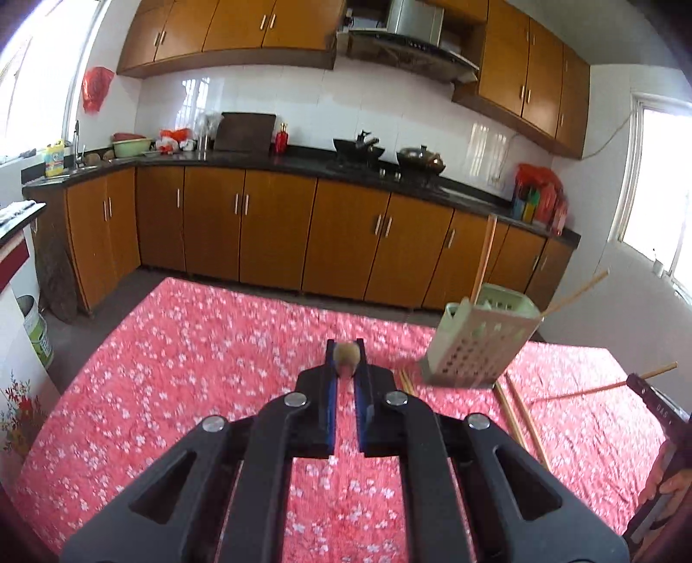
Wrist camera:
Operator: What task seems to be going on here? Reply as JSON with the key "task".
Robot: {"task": "picking up wooden sticks and putting them in the basket"}
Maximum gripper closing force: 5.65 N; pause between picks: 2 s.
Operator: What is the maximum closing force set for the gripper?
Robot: The maximum closing force is 5.65 N.
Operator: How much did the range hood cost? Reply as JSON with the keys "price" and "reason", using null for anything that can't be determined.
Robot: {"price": null, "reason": "The photo can't show what the range hood cost."}
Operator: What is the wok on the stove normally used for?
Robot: Frying and cooking food
Operator: Could you check if point <512, 405> is closer to the camera than 20 cm? (yes/no)
Robot: No
